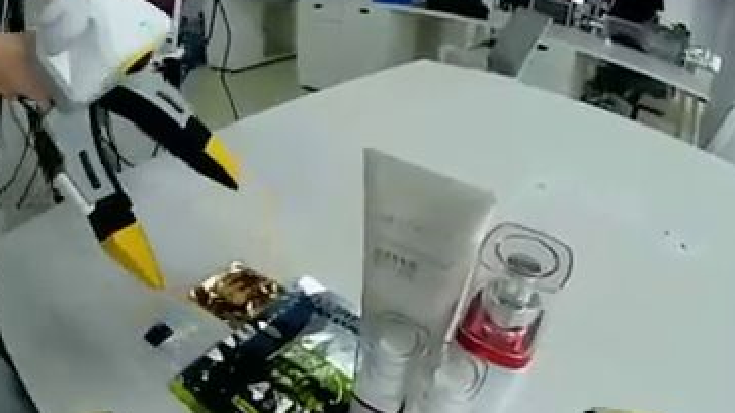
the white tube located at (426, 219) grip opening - 0.051 m
